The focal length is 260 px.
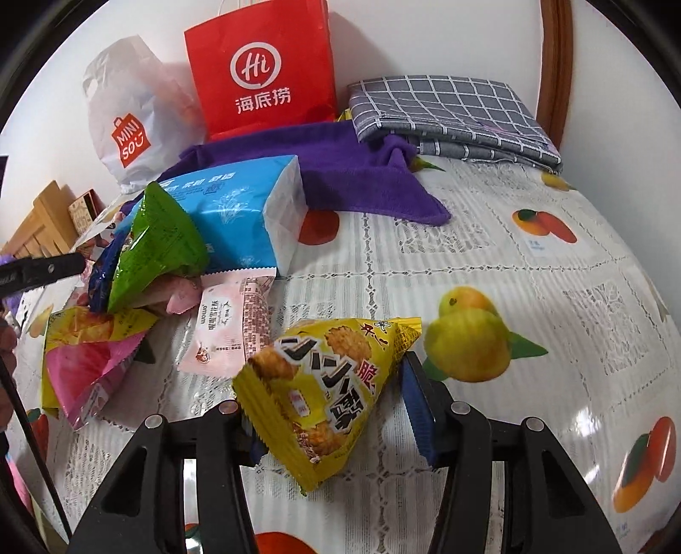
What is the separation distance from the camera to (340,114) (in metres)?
0.362

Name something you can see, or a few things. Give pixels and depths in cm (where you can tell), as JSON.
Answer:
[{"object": "plain white wall", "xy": [447, 38]}, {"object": "purple towel", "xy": [362, 170], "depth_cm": 20.3}, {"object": "yellow snack bag", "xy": [327, 396], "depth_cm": 7.8}, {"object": "table", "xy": [531, 264], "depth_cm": 16.7}]

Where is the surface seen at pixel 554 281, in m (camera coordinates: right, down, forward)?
(0.160, -0.007, 0.154)

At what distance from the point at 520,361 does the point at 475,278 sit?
0.214ft

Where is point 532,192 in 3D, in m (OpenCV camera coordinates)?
(0.233, -0.122, 0.249)

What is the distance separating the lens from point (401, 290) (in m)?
0.162

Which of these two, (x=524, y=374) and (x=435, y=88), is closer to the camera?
(x=524, y=374)

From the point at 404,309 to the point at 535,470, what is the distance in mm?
116

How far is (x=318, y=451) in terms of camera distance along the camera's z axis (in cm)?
7.1

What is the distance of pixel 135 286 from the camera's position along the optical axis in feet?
0.393

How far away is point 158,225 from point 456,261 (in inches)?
7.76

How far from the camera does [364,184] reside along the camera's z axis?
208 millimetres

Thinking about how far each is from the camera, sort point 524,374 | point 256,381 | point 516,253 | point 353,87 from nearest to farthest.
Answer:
1. point 256,381
2. point 524,374
3. point 516,253
4. point 353,87

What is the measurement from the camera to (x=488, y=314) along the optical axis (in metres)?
0.143

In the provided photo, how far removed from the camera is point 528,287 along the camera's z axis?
15.4cm

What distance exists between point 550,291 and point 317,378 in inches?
6.87

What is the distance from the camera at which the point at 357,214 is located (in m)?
0.221

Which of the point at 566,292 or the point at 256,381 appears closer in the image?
the point at 256,381
